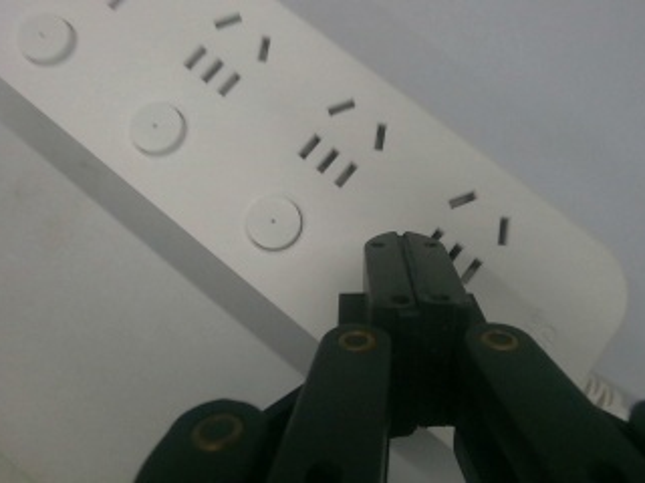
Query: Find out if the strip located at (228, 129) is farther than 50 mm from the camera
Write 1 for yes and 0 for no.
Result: 1
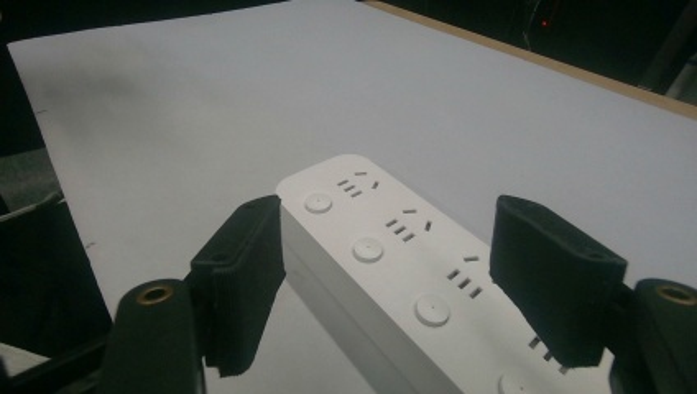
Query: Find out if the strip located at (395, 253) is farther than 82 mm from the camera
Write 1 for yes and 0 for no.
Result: 1
